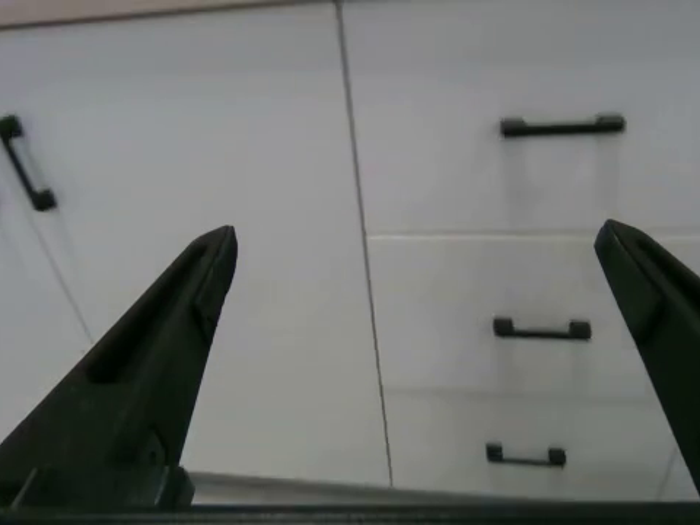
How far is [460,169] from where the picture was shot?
1.472ft

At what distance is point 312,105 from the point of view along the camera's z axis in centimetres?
44.6

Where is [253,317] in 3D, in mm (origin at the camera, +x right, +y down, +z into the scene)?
(-115, 66, 586)

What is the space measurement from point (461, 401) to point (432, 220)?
250 mm

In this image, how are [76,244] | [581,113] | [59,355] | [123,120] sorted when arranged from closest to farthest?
1. [581,113]
2. [123,120]
3. [76,244]
4. [59,355]

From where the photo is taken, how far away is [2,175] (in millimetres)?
558

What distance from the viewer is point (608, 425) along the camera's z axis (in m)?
0.571

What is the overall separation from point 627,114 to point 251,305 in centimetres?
43.7

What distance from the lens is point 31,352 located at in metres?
0.698

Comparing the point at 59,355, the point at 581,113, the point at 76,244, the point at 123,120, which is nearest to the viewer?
the point at 581,113

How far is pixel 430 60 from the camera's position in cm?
40.6

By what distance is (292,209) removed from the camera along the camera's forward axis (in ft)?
1.653

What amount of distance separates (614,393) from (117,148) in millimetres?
616

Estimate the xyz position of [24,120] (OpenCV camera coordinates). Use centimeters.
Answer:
(-33.2, -14.5, 51.7)

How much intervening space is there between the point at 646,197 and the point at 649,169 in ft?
0.089

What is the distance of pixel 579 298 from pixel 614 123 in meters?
0.188

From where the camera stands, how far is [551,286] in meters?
0.489

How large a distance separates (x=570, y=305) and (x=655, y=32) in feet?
0.869

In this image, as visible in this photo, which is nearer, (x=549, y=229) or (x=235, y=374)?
(x=549, y=229)

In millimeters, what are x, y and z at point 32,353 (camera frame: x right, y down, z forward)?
(-440, 127, 699)

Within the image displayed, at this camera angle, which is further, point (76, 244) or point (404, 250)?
point (76, 244)

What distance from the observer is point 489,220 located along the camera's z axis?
0.468 m
